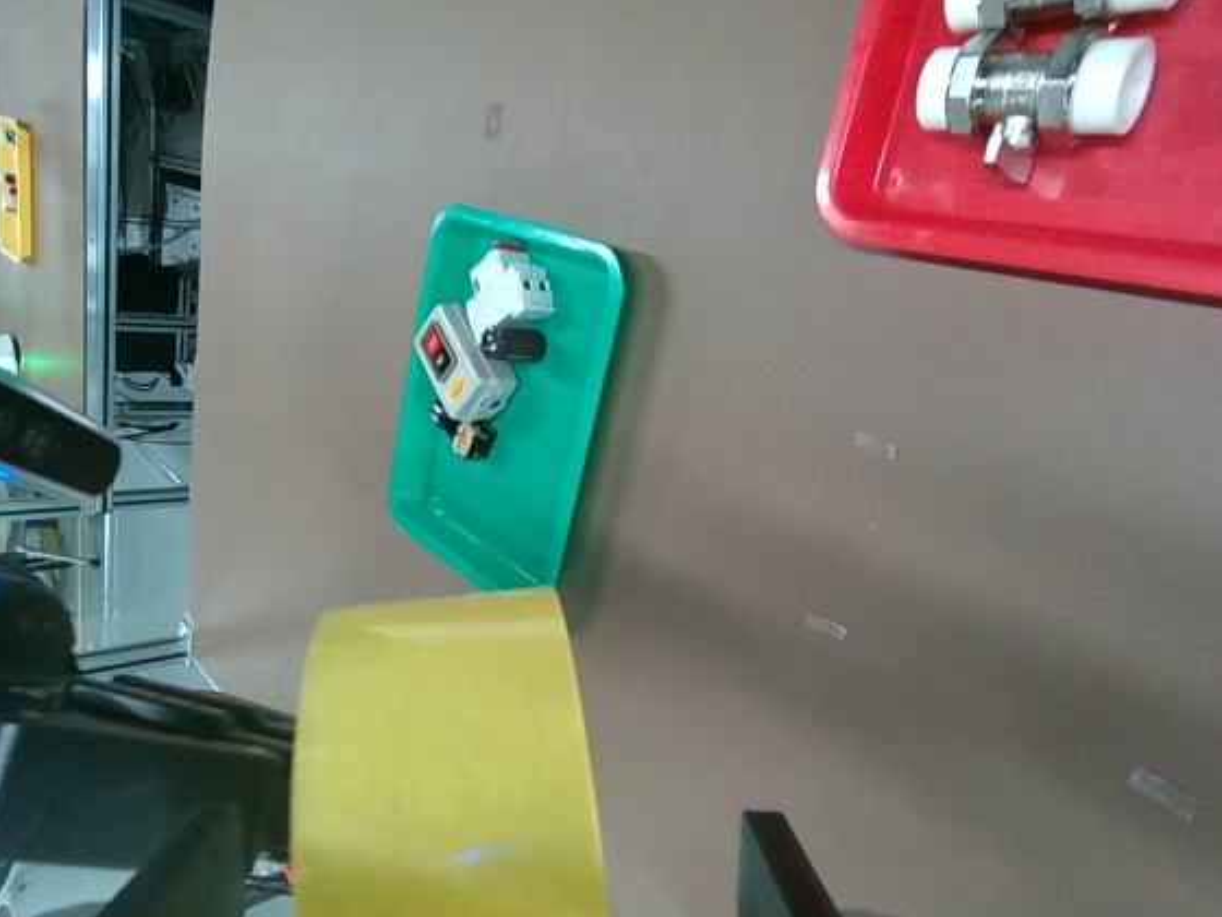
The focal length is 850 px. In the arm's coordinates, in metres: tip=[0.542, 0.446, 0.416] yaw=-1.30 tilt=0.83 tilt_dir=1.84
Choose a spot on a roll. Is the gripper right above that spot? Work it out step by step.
Roll: pixel (452, 813)
Spot straight below the gripper: (499, 828)
Gap right in the picture ≈ 0.016 m (as if seen from straight overhead; perspective puts the point's pixel left of the landing spot)
Gap up in the picture ≈ 0.016 m
Picture right, in the arm's axes = (cos(yaw), sin(yaw)) = (cos(-1.30), sin(-1.30)) = (0.267, -0.964)
Picture up, in the arm's axes = (-sin(yaw), cos(yaw)) = (0.964, 0.267)
Move = gap right × picture right + gap up × picture up = 0.016 × (0.267, -0.964) + 0.016 × (0.964, 0.267) = (0.020, -0.011) m
Goal = tip + move = (0.542, 0.446) + (0.020, -0.011) = (0.562, 0.435) m
Length of the move = √(0.020² + (-0.011)²) = 0.023 m
Lined up (within 0.02 m)? 0.023 ≥ 0.02, so no
